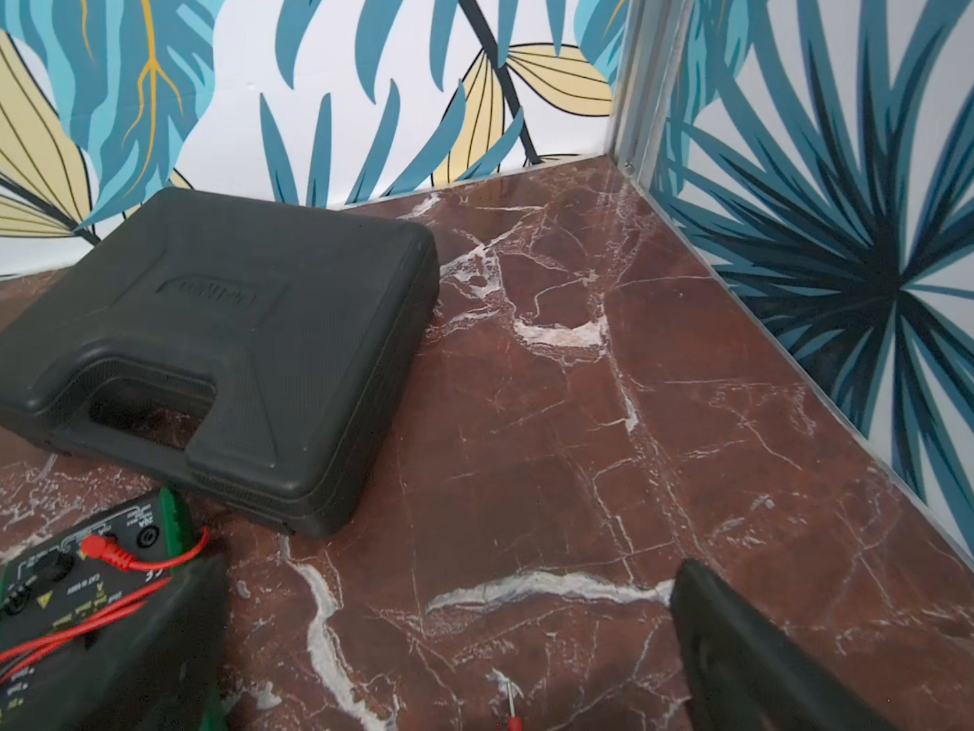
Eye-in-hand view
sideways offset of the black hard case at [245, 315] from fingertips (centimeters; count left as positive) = 11
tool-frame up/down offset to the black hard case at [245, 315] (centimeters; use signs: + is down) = 3
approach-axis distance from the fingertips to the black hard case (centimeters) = 17
